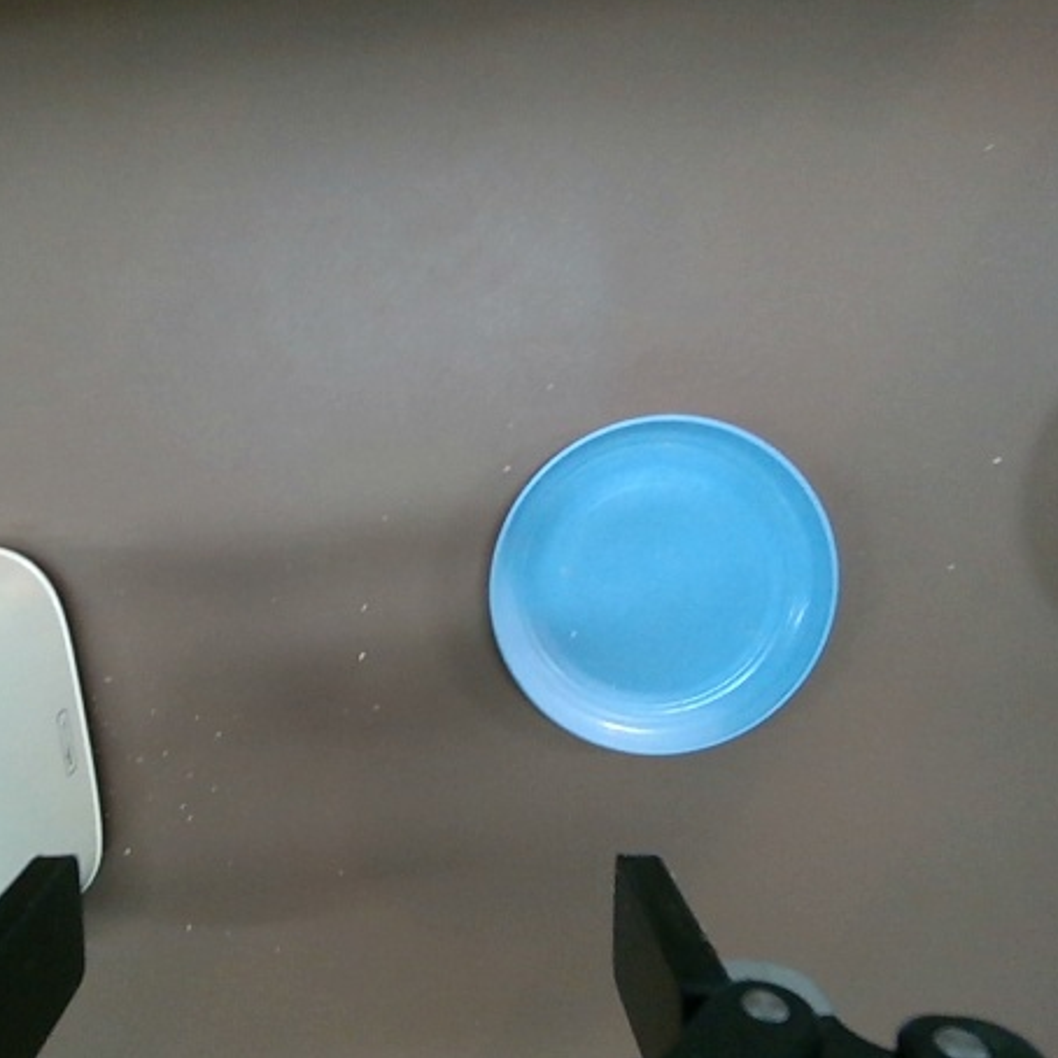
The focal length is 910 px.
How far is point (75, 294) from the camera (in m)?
0.522
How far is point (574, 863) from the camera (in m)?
0.567
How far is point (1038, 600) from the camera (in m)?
0.535
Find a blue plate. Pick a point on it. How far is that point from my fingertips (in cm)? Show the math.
Where the fingertips would meet: pixel (352, 873), depth ≈ 16.4 cm
Blue plate: pixel (662, 581), depth ≈ 53.2 cm
Ahead = object depth − fingertip depth = 53.2 − 16.4 = 36.8 cm
Right of the fingertips ≈ 16.0 cm
Down from the fingertips ≈ -3.3 cm
Distance = √(ahead² + right² + down²) = √(36.8² + 16.0² + (-3.3)²) = 40.3 cm
